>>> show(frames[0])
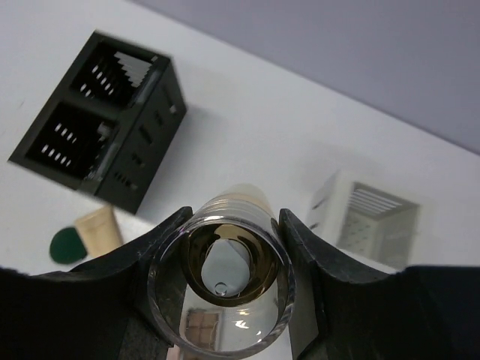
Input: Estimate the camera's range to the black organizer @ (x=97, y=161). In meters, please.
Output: 0.314 m.
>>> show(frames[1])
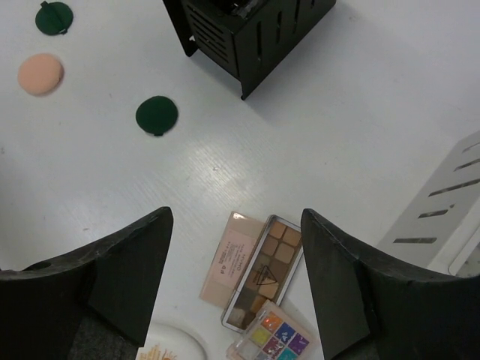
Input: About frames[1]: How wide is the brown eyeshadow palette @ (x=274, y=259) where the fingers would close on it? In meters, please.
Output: 0.050 m.
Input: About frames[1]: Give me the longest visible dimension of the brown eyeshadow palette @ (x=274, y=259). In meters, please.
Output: 0.128 m.
